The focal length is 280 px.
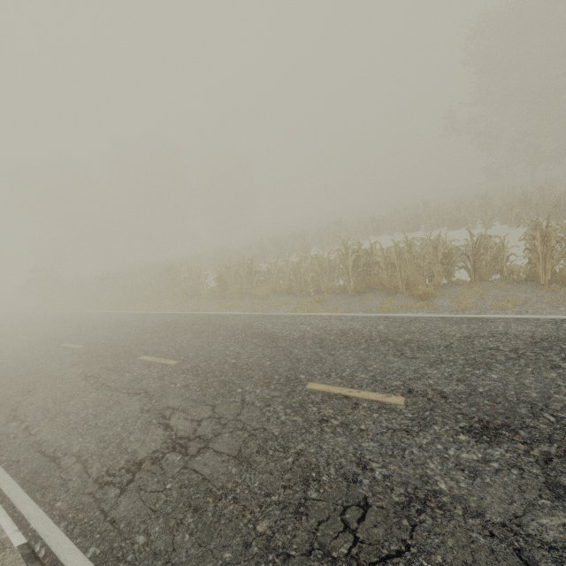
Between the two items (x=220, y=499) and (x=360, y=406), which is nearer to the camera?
(x=220, y=499)

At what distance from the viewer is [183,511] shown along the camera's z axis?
12.0 feet

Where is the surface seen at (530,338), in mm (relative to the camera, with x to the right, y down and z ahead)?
(4794, 1072, 5488)

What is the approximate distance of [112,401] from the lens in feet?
21.7

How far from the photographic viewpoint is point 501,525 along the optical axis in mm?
2748

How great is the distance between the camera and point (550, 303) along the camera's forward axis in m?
6.98

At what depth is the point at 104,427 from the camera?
18.9 feet

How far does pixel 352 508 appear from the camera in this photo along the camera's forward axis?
3.21 meters

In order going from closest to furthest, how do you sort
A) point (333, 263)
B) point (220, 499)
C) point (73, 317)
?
point (220, 499) < point (333, 263) < point (73, 317)

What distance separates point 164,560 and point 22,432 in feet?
18.0

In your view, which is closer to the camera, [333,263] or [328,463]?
[328,463]

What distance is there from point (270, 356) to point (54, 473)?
443cm

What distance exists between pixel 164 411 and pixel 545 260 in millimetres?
10476

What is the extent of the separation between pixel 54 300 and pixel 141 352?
2290 cm

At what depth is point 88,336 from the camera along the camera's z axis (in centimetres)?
1220

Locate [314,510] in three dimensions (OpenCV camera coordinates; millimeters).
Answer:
(365, 2648, 3291)

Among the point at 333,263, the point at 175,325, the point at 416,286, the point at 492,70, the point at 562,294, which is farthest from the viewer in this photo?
the point at 492,70

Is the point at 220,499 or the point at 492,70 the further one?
the point at 492,70

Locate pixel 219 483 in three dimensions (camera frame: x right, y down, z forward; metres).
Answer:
(-0.88, 2.78, 3.93)

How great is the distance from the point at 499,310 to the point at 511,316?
68cm

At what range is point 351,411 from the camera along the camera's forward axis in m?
4.60
